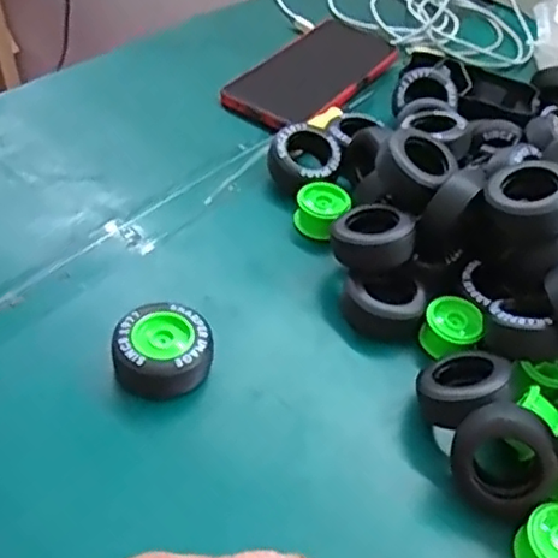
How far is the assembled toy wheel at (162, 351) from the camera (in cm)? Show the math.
Edge pixels: (110, 351), (213, 351)
True span ≈ 5.3 cm
Apparent span = 213 − 110 = 103 px
Focal length ≈ 740 px
Depth = focal length × true span / apparent span = 740 × 5.3 / 103 = 38.1 cm
